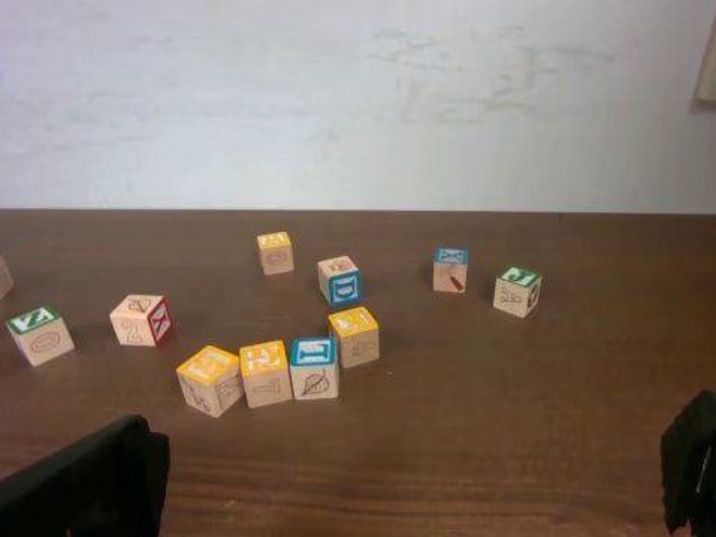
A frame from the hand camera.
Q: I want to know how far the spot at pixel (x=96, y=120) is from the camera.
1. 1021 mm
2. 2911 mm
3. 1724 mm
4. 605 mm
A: 4. 605 mm
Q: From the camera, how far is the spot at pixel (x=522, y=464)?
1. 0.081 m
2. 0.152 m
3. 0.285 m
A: 3. 0.285 m
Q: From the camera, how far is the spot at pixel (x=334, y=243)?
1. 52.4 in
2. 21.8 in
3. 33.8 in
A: 2. 21.8 in
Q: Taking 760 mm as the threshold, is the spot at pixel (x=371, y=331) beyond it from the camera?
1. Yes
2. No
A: 2. No
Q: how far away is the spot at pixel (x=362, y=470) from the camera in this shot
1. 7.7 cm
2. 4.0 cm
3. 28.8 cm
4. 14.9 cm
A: 3. 28.8 cm
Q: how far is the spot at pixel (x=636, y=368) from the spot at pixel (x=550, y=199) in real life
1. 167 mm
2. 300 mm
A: 2. 300 mm
